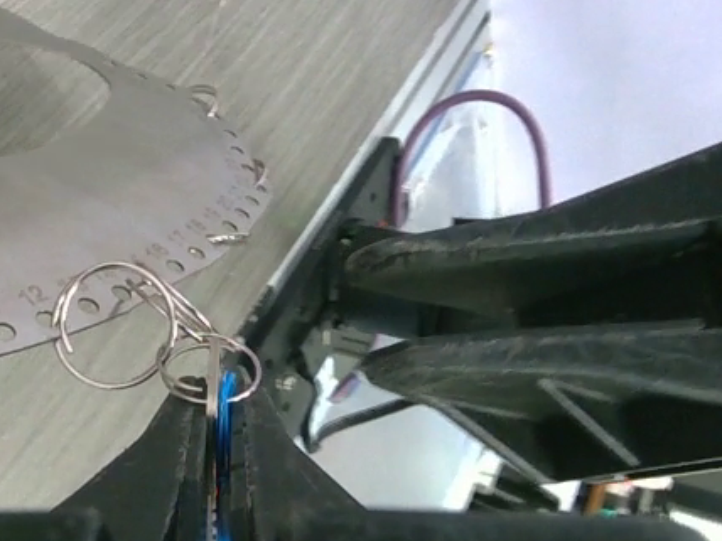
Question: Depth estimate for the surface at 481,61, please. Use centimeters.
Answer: It's roughly 65.1 centimeters from the lens.

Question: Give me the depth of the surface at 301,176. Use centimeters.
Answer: Roughly 40.4 centimeters from the viewpoint.

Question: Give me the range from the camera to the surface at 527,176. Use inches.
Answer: It's about 29.0 inches away.

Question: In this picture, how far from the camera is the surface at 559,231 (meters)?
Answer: It's 0.165 meters away.

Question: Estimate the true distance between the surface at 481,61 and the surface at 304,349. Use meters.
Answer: approx 0.347 meters

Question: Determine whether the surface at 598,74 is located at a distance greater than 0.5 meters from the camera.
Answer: Yes

